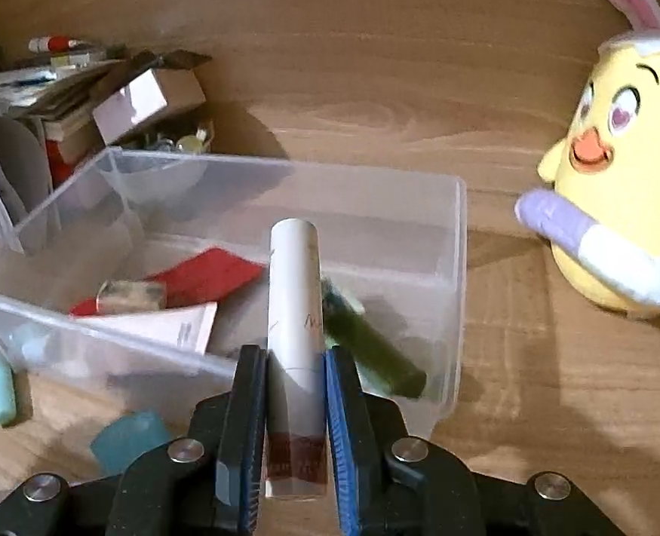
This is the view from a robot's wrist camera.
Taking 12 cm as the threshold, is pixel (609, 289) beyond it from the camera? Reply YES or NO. YES
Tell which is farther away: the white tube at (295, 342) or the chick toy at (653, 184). the chick toy
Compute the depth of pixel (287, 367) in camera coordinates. 11.2 cm
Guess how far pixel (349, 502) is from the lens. 7.0 cm
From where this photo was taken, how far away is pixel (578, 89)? 31.3 cm
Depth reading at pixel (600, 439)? 21.0 cm
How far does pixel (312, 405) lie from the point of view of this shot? 10.6 cm
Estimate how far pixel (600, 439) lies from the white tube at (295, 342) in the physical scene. 19.7 cm
